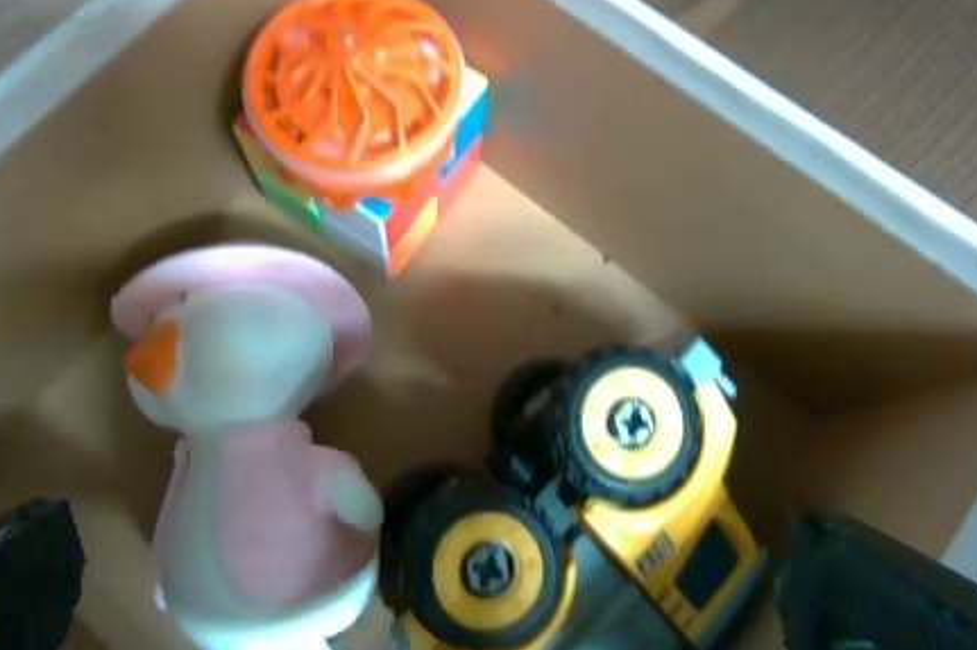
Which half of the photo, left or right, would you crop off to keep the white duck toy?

right

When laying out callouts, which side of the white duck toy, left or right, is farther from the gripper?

left

